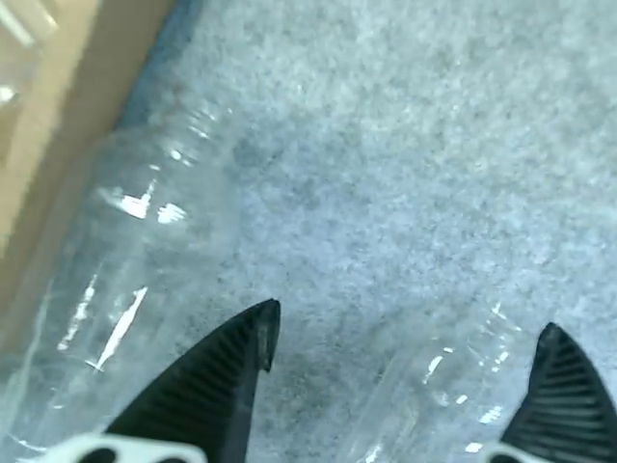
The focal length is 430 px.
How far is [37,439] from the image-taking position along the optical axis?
0.551ft

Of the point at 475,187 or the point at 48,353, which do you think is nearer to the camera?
the point at 475,187

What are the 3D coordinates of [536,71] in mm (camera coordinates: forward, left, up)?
(116, -58, 43)

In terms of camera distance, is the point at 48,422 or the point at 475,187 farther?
the point at 48,422

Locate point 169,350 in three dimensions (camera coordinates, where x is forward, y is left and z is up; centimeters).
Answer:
(15.1, 5.2, -4.1)

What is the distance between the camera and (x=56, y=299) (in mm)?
144

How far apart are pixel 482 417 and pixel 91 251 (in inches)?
5.84

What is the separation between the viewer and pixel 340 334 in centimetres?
14.8

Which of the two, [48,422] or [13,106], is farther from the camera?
[48,422]

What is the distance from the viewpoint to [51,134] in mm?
83

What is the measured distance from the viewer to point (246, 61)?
0.116 m

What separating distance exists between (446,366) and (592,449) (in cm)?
7.9

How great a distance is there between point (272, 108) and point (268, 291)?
5.8 cm

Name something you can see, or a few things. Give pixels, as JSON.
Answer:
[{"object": "clear bottle", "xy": [453, 387]}]

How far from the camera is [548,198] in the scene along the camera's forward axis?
13.0 centimetres

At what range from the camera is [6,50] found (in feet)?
0.371

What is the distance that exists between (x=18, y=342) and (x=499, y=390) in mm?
170

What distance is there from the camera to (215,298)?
0.143m
